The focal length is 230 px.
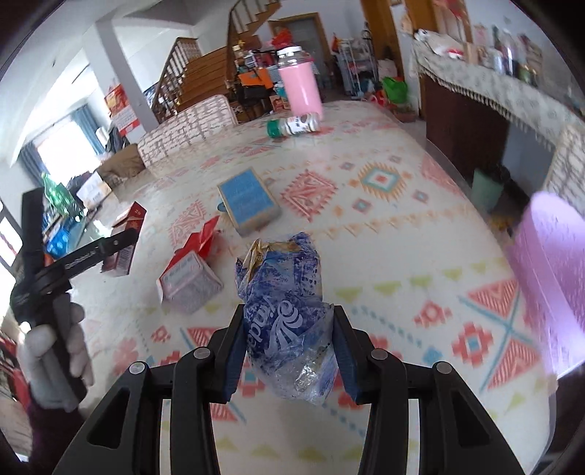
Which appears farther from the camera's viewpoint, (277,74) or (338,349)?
(277,74)

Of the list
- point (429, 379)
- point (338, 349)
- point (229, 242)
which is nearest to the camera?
point (429, 379)

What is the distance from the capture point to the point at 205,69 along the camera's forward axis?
284.2 centimetres

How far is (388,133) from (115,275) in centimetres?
46.5

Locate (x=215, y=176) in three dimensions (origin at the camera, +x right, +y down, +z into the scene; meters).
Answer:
(-0.138, -0.142, 0.389)

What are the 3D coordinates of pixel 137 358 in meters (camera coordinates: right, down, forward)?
(-0.163, 0.115, 0.181)

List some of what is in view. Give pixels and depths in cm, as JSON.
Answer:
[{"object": "upright pink tumbler", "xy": [299, 88], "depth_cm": 36.7}, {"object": "green-capped bottle", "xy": [293, 125], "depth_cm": 38.4}, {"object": "blue box", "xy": [249, 200], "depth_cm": 25.0}, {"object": "red-flapped white carton", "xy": [190, 278], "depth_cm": 18.5}]

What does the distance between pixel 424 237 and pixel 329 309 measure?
0.135 metres

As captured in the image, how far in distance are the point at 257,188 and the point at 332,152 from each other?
0.151 metres

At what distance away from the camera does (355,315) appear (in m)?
0.158

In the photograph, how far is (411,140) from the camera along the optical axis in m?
0.298

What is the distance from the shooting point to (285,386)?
3.83 inches

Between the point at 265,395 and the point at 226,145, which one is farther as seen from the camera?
the point at 226,145

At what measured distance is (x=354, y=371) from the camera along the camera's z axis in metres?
0.068

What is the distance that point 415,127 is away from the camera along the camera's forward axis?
6.111 ft

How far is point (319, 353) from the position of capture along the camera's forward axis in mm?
101

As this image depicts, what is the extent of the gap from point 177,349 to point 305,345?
14.6 centimetres

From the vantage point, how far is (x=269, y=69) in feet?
6.795
